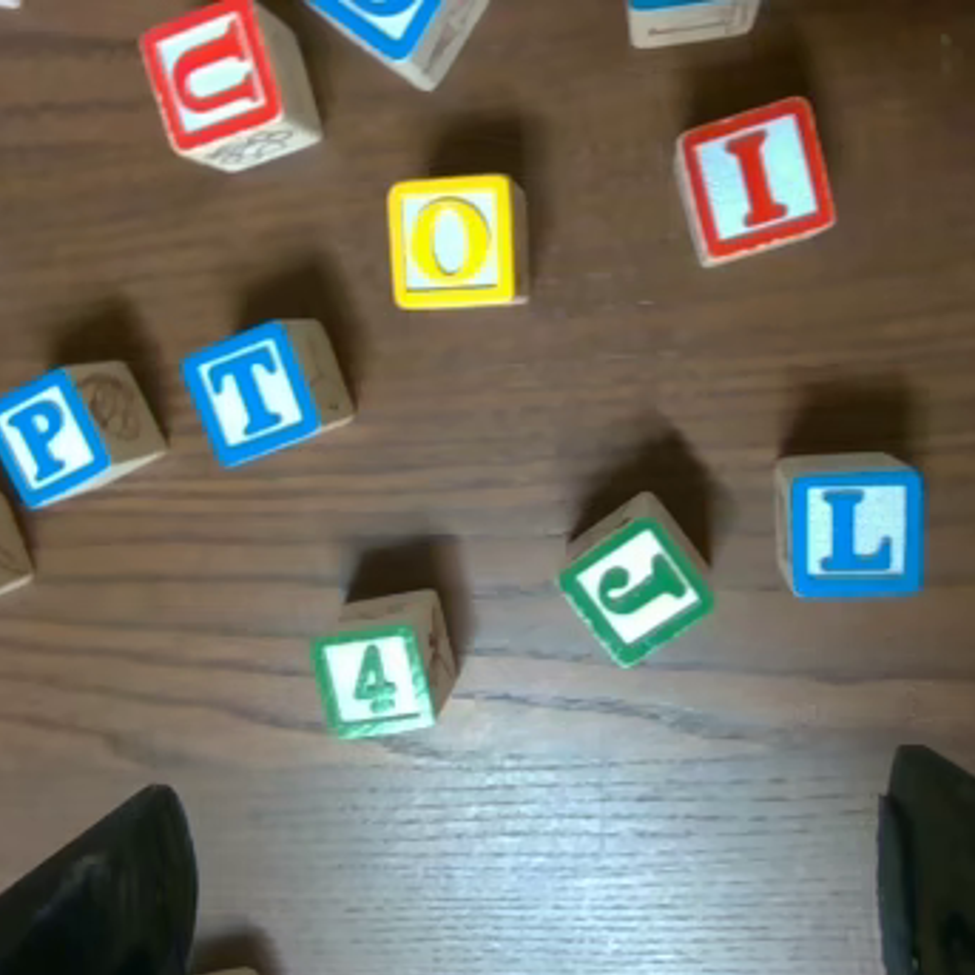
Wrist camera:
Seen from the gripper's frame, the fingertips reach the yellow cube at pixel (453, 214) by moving 1.5 cm to the left, 4.3 cm up and 15.7 cm forward.
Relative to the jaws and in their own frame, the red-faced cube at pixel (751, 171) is 5.3 cm to the right, 5.4 cm up and 14.9 cm forward.
